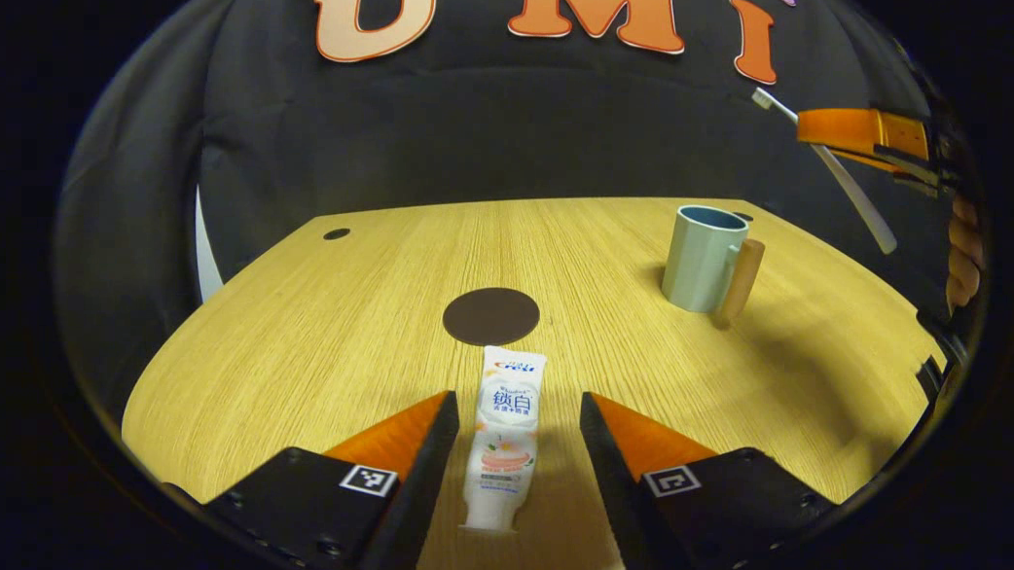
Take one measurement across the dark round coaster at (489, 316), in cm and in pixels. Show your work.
Real span ≈ 9.6 cm
Edge pixels: (443, 316), (539, 316)
Span in the image = 539 − 443 = 96 px
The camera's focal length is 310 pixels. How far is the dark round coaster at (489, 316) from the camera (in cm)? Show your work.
Distance = focal length × real span / span in the image = 310 × 9.6 / 96 = 31.0 cm
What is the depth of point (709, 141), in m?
0.58
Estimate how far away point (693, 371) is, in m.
0.22
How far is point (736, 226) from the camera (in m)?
0.26
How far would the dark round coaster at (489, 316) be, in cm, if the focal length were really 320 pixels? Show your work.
Distance = focal length × real span / span in the image = 320 × 9.6 / 96 = 32.0 cm
